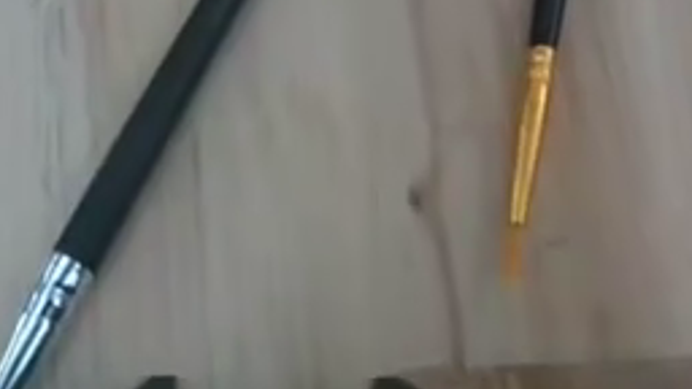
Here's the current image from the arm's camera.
measured depth of the silver-ferruled brush at x=152, y=128 (cm) = 11
distance from camera to the surface at x=306, y=117 (cm) = 12
the surface at x=452, y=317 camera depth (cm) = 12
